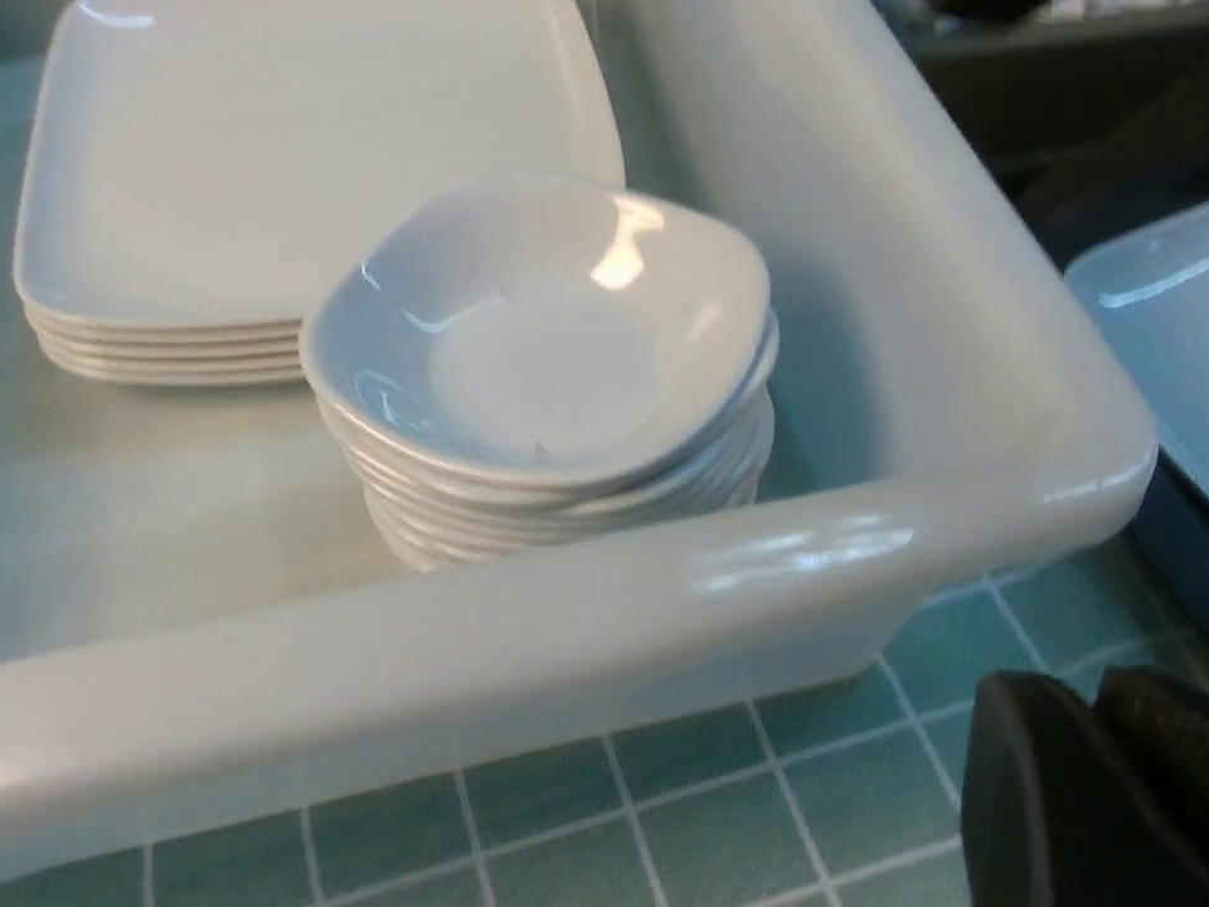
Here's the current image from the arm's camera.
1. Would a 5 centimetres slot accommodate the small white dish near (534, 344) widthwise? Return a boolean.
False
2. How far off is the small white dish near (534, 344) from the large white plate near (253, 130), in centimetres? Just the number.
21.4
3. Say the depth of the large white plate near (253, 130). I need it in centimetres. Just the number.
48.4
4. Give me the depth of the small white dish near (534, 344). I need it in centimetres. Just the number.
35.0
